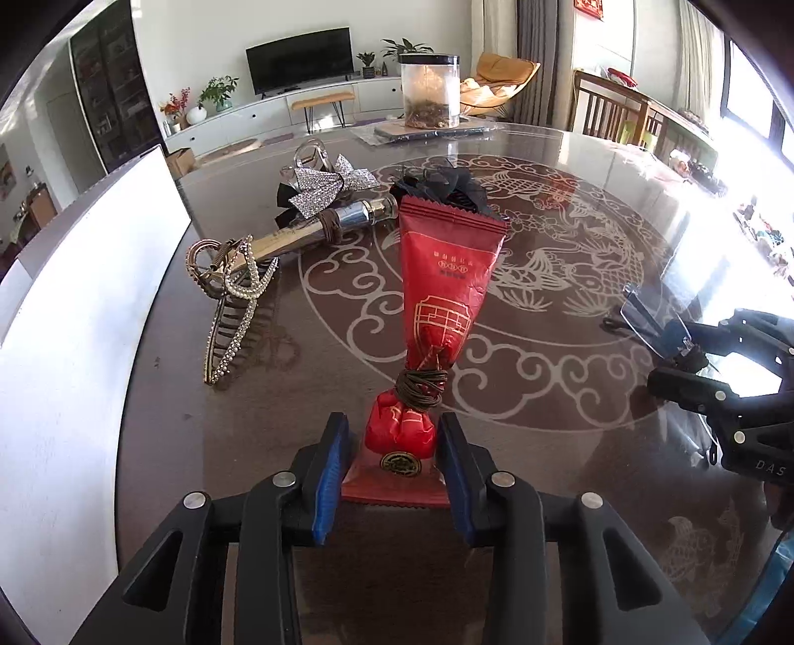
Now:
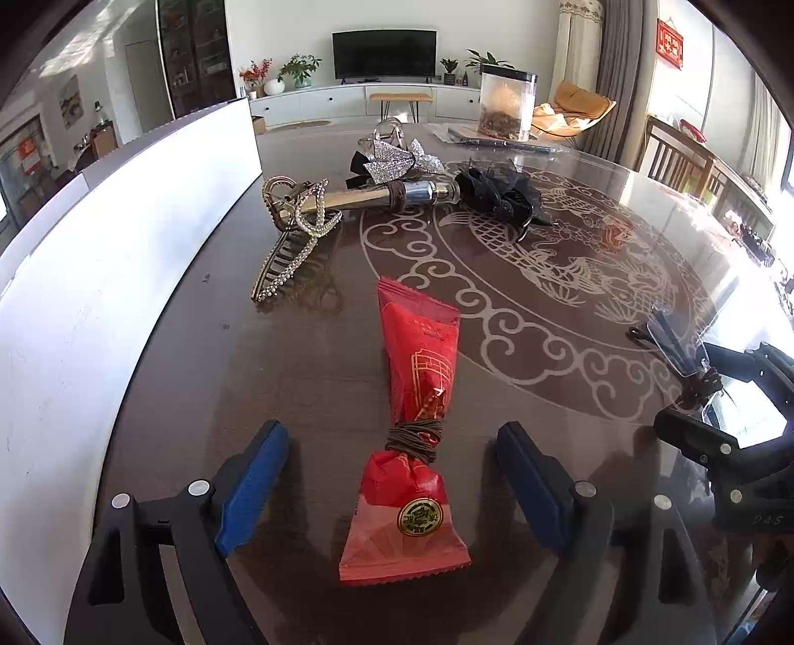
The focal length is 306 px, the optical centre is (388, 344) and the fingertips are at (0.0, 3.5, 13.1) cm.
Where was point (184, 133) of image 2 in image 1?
[107, 200]
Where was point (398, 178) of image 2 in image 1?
[329, 206]
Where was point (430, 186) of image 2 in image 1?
[364, 206]
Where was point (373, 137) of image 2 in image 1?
[295, 164]
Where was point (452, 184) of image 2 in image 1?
[388, 198]
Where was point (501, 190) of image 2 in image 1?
[442, 195]
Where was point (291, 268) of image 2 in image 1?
[236, 340]
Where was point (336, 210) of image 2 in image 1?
[270, 259]
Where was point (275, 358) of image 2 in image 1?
[245, 444]
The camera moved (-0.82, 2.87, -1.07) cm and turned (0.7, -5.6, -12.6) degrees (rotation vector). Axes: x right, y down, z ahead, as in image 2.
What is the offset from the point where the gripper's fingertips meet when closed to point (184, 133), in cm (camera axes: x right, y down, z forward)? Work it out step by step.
Match in image 1: (107, 200)
Lens distortion: too large to triangulate
Depth by eye ≈ 15.0 cm
Right of the camera ≈ -15.5 cm
Down from the camera ≈ -16.0 cm
From the fingertips = (right, down, depth) - fingertips = (-15.5, -16.0, 15.0) - (0.0, 3.5, 13.1) = (-15.5, -19.5, 1.9) cm
Between the fingers? no
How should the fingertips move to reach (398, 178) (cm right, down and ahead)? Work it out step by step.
Match in image 1: (329, 206)
Lens distortion: too large to triangulate
Depth by eye ≈ 21.9 cm
Right of the camera ≈ 0.8 cm
Down from the camera ≈ -13.3 cm
From the fingertips = (right, down, depth) - fingertips = (0.8, -13.3, 21.9) - (0.0, 3.5, 13.1) = (0.8, -16.8, 8.8) cm
Between the fingers? no
